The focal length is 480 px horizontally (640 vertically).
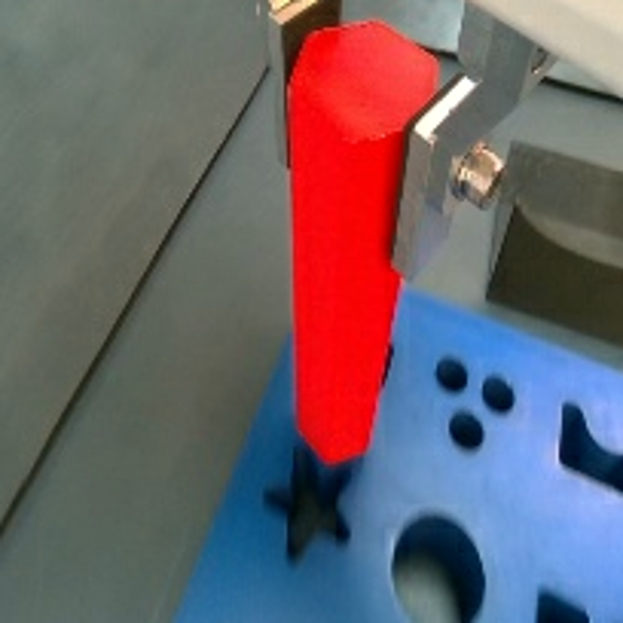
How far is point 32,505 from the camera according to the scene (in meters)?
0.297

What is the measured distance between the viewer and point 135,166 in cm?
36.6

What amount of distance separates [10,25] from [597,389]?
0.392 metres

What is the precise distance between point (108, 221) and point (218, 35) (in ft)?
0.596

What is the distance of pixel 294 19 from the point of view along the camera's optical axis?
0.412 feet

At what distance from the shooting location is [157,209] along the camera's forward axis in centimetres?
38.1

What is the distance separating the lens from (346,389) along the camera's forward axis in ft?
0.595

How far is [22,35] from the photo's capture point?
0.306m

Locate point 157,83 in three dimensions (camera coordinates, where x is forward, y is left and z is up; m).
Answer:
(0.383, 0.124, 0.138)

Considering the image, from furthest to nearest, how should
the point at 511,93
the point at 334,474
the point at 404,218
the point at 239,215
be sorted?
the point at 239,215 > the point at 334,474 > the point at 404,218 > the point at 511,93

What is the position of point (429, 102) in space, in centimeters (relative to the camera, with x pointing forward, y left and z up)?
(11.1, -2.8, 3.7)

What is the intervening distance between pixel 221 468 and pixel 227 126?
250 millimetres

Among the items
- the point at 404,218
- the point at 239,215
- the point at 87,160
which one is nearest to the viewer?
the point at 404,218

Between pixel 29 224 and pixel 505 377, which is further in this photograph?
pixel 29 224

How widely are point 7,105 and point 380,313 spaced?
0.900 ft

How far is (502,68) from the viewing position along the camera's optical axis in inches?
3.93

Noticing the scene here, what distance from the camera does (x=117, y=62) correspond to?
1.165 ft

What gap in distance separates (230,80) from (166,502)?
296 mm

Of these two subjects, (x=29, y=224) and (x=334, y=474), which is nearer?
(x=334, y=474)

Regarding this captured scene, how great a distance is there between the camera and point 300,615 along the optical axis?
0.719 ft

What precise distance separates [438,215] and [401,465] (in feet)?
0.492

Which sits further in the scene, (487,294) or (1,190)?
(487,294)

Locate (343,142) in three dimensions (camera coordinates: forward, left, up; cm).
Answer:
(11.4, -0.8, 3.1)
